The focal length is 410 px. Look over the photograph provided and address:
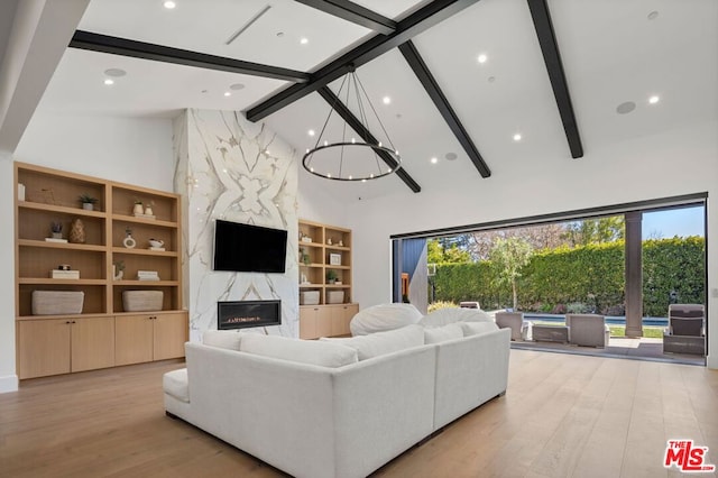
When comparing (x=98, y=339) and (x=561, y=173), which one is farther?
(x=561, y=173)

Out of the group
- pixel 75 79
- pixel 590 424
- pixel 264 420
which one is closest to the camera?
pixel 264 420

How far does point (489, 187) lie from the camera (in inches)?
322

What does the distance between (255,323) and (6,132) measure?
464 cm

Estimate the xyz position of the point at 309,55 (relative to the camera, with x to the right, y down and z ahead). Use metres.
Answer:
(-0.69, -2.54, 5.68)

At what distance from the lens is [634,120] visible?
20.4 ft

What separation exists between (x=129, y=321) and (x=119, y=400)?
186 cm

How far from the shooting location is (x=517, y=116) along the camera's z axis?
21.7 feet

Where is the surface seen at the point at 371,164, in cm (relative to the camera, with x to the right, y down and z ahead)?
(27, -157, 863)

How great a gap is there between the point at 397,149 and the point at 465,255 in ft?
23.0

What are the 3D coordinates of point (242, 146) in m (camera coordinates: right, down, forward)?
(-2.19, -1.74, 7.73)

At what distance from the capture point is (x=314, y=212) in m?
9.84

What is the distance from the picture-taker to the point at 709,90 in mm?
5512

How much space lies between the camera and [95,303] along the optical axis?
20.0 feet

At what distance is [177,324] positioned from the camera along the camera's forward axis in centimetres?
652

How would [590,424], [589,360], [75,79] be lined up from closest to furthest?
[590,424], [75,79], [589,360]

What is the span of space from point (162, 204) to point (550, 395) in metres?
6.42

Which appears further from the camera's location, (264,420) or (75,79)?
(75,79)

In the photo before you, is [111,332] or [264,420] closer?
[264,420]

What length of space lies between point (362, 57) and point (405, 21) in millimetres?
867

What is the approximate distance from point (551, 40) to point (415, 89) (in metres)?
2.07

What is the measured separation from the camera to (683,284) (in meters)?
8.88

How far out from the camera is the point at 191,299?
668 cm
